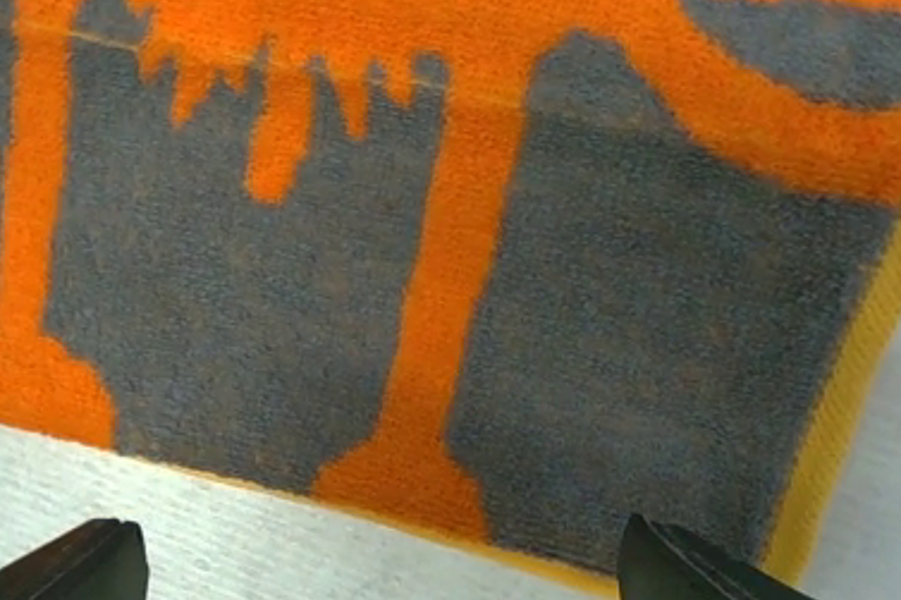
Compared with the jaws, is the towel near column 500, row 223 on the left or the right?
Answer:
To grasp the towel near column 500, row 223, the jaws have to slide right.
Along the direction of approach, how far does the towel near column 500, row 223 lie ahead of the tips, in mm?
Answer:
The forward offset of the towel near column 500, row 223 from the gripper's fingertips along the approach axis is 56 millimetres.
